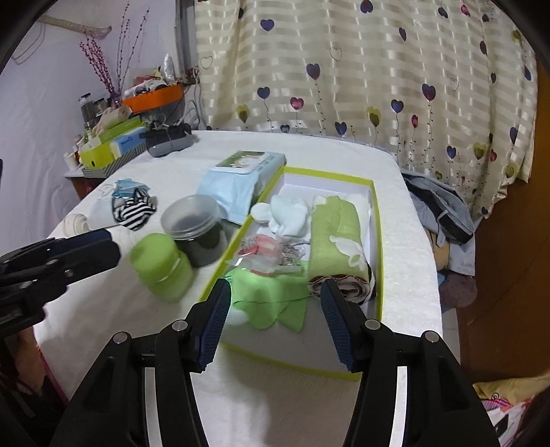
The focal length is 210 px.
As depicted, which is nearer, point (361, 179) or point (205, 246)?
point (205, 246)

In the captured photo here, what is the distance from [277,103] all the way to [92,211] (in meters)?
0.66

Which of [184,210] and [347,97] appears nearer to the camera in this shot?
[184,210]

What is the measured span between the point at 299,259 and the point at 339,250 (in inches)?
1.74

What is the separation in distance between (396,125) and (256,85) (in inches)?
19.95

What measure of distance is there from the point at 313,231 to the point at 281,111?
2.111 ft

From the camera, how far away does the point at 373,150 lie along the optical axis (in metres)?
0.48

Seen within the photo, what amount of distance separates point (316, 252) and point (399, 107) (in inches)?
25.78

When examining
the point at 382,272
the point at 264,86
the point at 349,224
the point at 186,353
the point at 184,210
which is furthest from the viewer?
the point at 264,86

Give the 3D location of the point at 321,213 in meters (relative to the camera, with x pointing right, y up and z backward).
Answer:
(0.048, 0.017, -0.209)

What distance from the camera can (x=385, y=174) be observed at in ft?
1.27

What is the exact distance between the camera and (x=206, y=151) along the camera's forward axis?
1.684ft

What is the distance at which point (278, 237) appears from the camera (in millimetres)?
216

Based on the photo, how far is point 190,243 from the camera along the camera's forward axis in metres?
0.21

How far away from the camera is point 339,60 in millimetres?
480

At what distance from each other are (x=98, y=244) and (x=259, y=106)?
73.0 cm

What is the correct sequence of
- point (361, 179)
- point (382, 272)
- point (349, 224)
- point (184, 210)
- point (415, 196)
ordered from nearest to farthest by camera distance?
point (382, 272) < point (349, 224) < point (184, 210) < point (361, 179) < point (415, 196)

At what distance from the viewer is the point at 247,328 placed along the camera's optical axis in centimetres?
18.3

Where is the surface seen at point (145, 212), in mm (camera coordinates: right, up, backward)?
(-213, 30, -304)

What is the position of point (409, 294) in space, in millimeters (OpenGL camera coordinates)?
(152, -71, -192)

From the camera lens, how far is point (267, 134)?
0.57 meters

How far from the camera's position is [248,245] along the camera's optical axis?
202 millimetres

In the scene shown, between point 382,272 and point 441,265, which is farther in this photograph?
point 441,265
